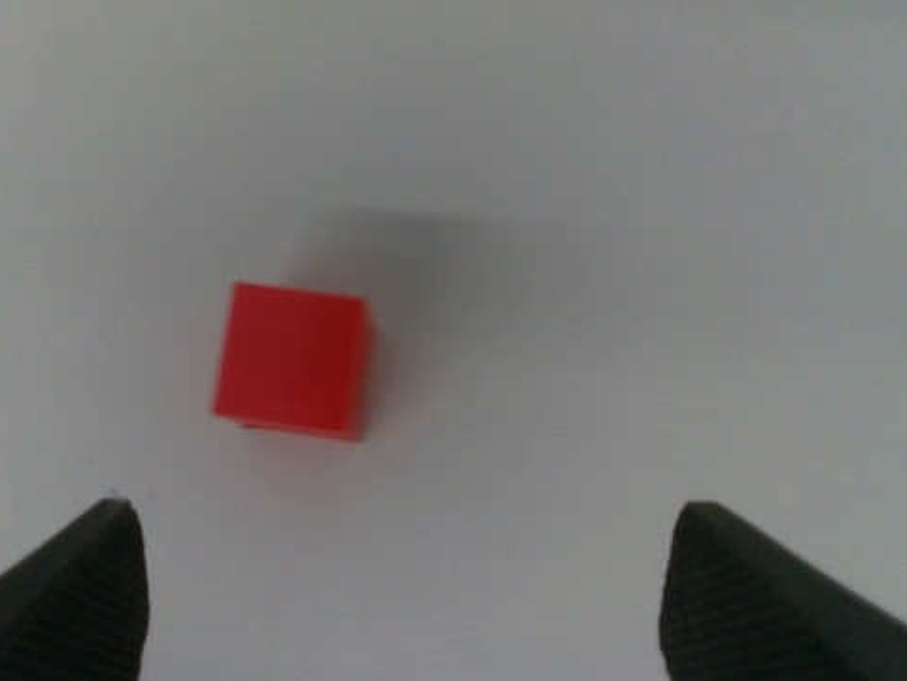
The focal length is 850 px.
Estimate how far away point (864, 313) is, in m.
0.339
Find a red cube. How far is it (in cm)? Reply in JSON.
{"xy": [293, 360], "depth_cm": 28.4}
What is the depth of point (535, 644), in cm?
32.8
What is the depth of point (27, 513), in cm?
35.2
